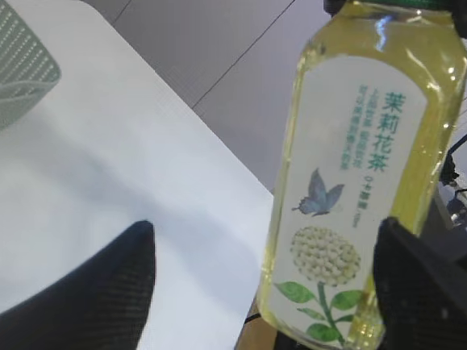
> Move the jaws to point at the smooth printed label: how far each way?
27 millimetres to the right and 3 millimetres up
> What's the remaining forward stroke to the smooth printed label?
roughly 20 millimetres
